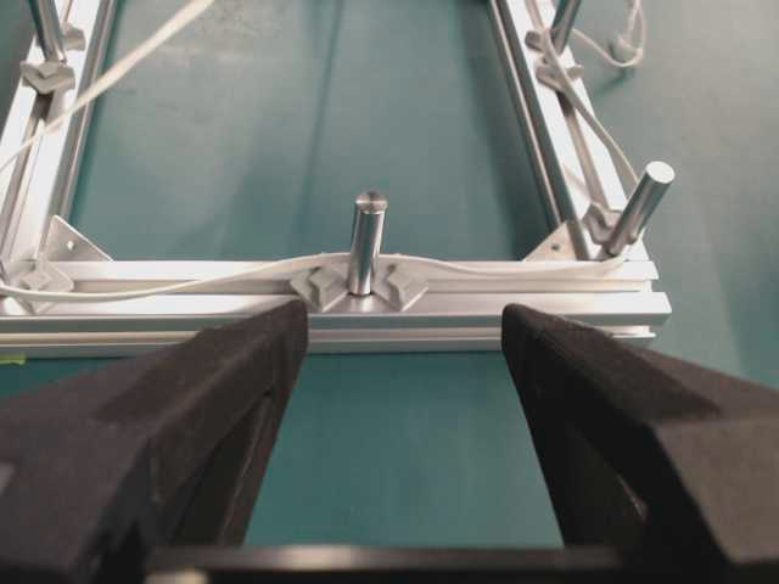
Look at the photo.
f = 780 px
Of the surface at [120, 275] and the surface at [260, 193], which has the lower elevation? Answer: the surface at [260, 193]
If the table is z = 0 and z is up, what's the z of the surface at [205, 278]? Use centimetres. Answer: around 3 centimeters
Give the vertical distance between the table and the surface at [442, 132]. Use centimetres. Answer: around 0 centimeters
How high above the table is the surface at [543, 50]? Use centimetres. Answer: around 3 centimeters
